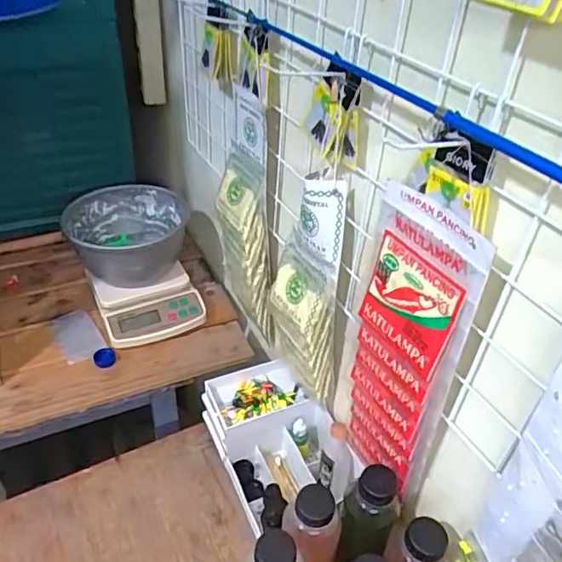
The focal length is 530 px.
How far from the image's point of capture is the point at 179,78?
0.839 metres

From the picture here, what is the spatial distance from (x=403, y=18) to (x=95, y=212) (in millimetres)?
647

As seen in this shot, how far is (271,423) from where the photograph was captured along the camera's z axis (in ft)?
2.445

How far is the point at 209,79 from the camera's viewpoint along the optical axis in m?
0.715

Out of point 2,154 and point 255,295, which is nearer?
point 255,295

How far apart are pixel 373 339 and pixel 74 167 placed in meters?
0.847

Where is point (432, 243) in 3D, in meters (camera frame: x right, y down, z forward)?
(0.123, -0.030, 0.431)

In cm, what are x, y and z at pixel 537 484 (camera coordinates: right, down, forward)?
(19.3, 15.3, 40.1)

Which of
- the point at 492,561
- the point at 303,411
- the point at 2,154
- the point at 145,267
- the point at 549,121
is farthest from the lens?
the point at 2,154

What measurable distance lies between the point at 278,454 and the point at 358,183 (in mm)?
438

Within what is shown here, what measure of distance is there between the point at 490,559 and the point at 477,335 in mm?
216

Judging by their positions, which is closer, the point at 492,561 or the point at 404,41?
the point at 404,41

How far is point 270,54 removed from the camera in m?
0.589

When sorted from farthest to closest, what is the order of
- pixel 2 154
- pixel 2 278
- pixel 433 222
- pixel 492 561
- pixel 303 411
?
pixel 2 154 > pixel 2 278 > pixel 303 411 > pixel 492 561 > pixel 433 222

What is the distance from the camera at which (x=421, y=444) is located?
53.7 cm

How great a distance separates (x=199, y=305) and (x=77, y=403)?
0.242 m

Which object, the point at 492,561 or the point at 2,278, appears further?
the point at 2,278

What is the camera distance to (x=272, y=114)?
62.6cm

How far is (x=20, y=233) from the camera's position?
1026 mm

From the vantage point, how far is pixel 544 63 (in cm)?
33.7

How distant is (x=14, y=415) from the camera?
0.727m

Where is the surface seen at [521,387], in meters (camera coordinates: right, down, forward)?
(0.210, 0.092, 0.464)

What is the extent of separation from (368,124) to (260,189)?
20.2cm
